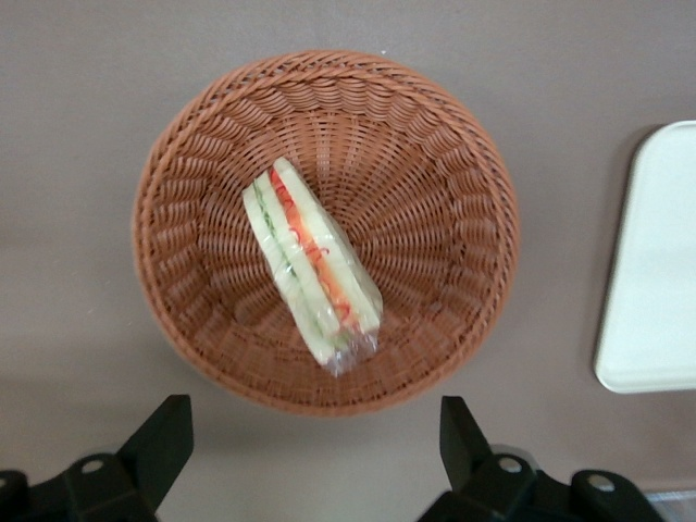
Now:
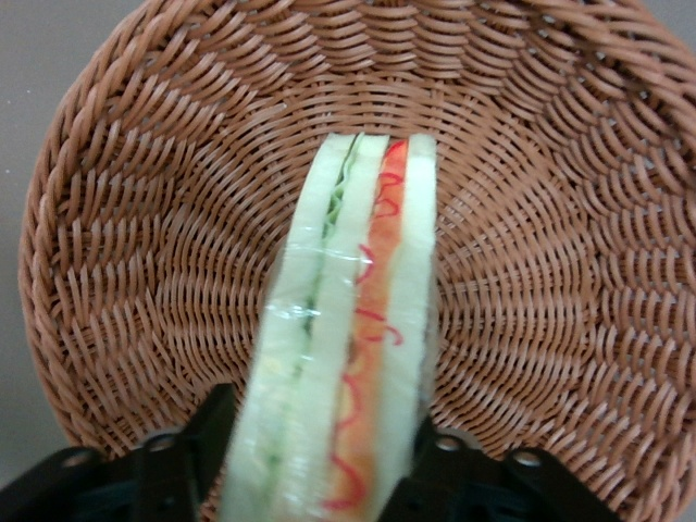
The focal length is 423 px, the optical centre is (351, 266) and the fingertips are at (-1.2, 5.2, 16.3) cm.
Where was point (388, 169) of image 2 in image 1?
[277, 186]
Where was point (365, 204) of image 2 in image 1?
[279, 209]
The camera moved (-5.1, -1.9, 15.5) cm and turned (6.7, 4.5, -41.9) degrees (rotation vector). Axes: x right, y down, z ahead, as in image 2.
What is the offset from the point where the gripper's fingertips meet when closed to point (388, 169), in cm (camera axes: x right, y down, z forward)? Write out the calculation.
Same point in image 1: (277, 186)
Lens distortion: small
Corrected for the turn = (277, 186) rotated by (-6.7, -4.5, 41.9) degrees = (302, 192)
Shift in x = 302 - 388 = -86 px
Pixels from centre = 302 - 351 = -49 px
Depth = (focal length × move right - pixels from centre × move ahead) / shift = (423 × (-5.1) - (-49) × 15.5) / (-86) = (-2157.3 - (-759.5)) / (-86) = -1397.8 / (-86) = 16.3 cm
Right of the camera = (x - centre x) × depth / focal length = (388 - 351) × 16.3 / 423 = 1.4 cm
Down from the camera = (y - centre y) × depth / focal length = (169 - 266) × 16.3 / 423 = -3.7 cm
From the fingertips = (right, down, depth) - fingertips = (1.4, -3.7, 16.3) - (-1.2, 5.2, 16.3) = (2.6, -8.9, 0.0) cm
Between the fingers? no
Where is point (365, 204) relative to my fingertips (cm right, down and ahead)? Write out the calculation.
Same point in image 1: (279, 209)
Lens distortion: small
Corrected for the turn = (279, 209) rotated by (-6.7, -4.5, 41.9) degrees = (288, 209)
Shift in x = 288 - 365 = -77 px
Pixels from centre = 288 - 351 = -63 px
Depth = (focal length × move right - pixels from centre × move ahead) / shift = (423 × (-5.1) - (-63) × 15.5) / (-77) = (-2157.3 - (-976.5)) / (-77) = -1180.8 / (-77) = 15.3 cm
Right of the camera = (x - centre x) × depth / focal length = (365 - 351) × 15.3 / 423 = 0.5 cm
Down from the camera = (y - centre y) × depth / focal length = (204 - 266) × 15.3 / 423 = -2.2 cm
From the fingertips = (right, down, depth) - fingertips = (0.5, -2.2, 15.3) - (-1.2, 5.2, 16.3) = (1.7, -7.4, -1.0) cm
Between the fingers? no
